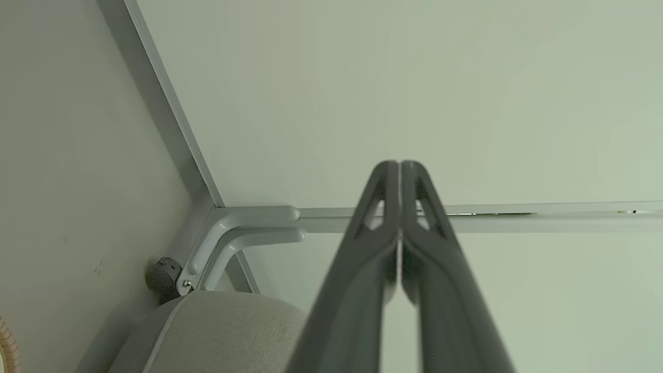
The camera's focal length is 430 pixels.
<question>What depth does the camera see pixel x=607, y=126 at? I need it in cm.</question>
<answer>roughly 66.0 cm</answer>
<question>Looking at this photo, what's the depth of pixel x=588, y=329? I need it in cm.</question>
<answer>roughly 102.3 cm</answer>
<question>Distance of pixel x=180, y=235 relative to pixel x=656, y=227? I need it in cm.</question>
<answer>roughly 93.2 cm</answer>
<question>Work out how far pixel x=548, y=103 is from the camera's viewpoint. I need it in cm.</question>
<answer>roughly 65.1 cm</answer>
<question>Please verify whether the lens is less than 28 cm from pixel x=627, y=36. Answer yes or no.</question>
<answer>no</answer>
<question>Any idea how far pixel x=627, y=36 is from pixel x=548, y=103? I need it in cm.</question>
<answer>roughly 14.7 cm</answer>
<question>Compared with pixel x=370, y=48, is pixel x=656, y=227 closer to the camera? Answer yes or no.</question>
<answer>no</answer>
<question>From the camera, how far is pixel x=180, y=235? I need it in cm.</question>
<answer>roughly 91.1 cm</answer>
